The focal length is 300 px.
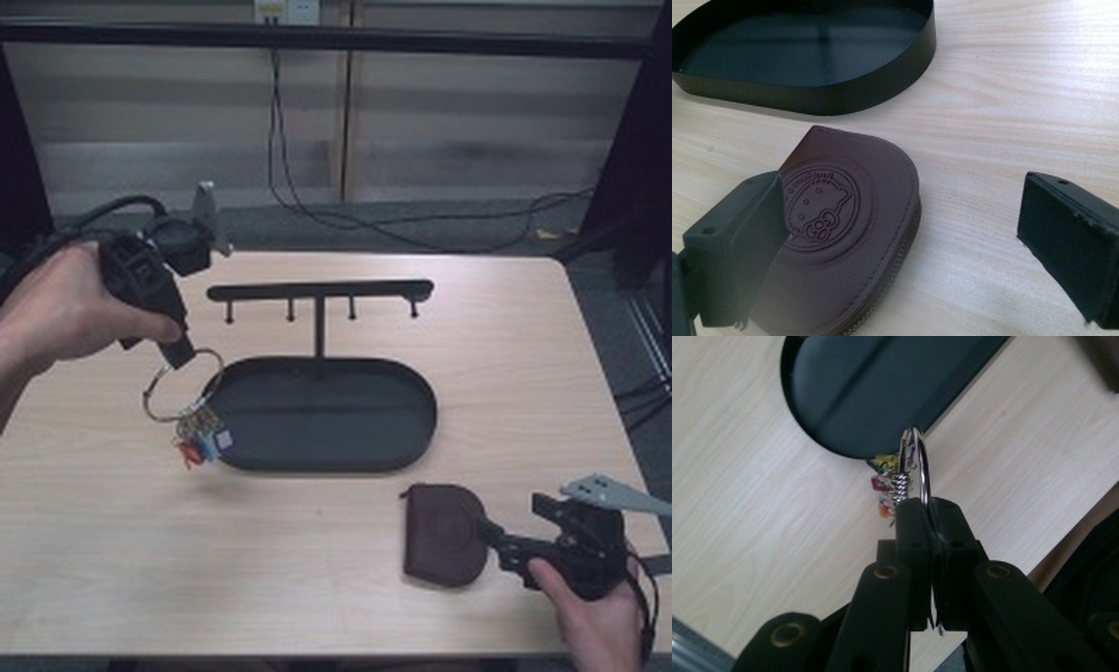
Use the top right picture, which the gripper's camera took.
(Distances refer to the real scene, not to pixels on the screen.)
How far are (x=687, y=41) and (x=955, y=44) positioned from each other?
0.304 meters

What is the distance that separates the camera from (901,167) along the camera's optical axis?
159mm

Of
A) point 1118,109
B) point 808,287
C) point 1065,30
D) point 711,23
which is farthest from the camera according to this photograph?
point 711,23

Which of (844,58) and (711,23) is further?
(711,23)

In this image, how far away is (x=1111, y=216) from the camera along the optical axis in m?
0.072

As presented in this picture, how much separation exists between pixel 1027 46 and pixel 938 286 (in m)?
0.188

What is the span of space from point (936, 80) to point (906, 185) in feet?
0.365

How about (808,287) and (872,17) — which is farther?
(872,17)

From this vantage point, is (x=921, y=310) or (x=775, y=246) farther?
(x=921, y=310)

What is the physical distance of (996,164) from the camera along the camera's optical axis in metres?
0.181

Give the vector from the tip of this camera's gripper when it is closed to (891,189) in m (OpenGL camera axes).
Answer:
(-0.003, -0.004, -0.040)

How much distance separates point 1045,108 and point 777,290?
0.610ft

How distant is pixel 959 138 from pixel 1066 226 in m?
0.123

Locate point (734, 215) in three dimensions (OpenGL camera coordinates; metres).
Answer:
(-0.038, -0.011, -0.069)

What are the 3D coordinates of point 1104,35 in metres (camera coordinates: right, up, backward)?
(0.148, 0.094, -0.225)

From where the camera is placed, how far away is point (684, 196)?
211mm

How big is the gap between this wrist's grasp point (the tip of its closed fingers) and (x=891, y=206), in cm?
3.7

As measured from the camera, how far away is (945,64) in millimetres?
240

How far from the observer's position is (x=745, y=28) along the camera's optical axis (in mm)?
345

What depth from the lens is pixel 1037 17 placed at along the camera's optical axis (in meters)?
0.252

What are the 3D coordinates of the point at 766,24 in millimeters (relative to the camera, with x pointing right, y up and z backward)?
(-149, 166, -339)

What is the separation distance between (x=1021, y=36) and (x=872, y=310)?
0.733 ft

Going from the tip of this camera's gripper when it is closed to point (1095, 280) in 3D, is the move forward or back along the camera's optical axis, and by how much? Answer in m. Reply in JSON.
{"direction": "back", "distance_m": 0.041}

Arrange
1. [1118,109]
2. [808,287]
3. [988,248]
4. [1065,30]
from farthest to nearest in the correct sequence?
1. [1065,30]
2. [1118,109]
3. [988,248]
4. [808,287]

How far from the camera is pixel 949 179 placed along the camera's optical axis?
0.182 meters

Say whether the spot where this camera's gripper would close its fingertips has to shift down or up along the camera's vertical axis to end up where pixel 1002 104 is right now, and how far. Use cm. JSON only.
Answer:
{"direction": "up", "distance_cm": 4.9}

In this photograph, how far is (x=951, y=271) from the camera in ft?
0.499
